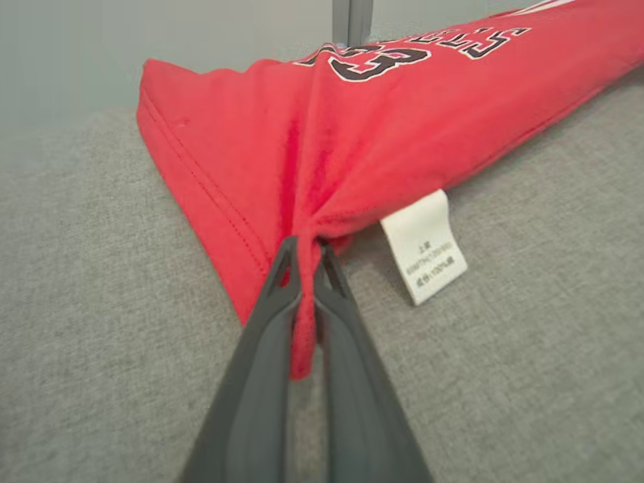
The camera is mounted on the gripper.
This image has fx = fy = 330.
depth from camera for the white care label at column 424, row 246
In cm, please. Say it as you would aloud. -> Eleven centimetres.
Which is farther away in this picture, pixel column 467, row 275 or pixel column 218, row 144? -> Pixel column 218, row 144.
What's the as-the-crow-flies distance from pixel column 467, row 275 to the white care label at column 424, row 246? In cm, please. Say it as you would aloud. -> Two centimetres.
What is the distance between the camera and pixel column 426, row 318? In cm, please. Say it as you would aloud. -> Eleven centimetres.
How far is pixel column 438, row 334 from me, looking through this camera? In cm, please. Say it as you would aloud. -> Eleven centimetres.
What is the depth value of pixel column 616, row 340? In cm, please. Say it as you would aloud. -> Ten centimetres.
I'd like the distance from the camera to pixel column 640, row 282. In cm, please. Say it as you would aloud. -> Twelve centimetres.
Find the depth of pixel column 72, row 341. In cm, please. Say it as you would aloud. -> Ten centimetres.
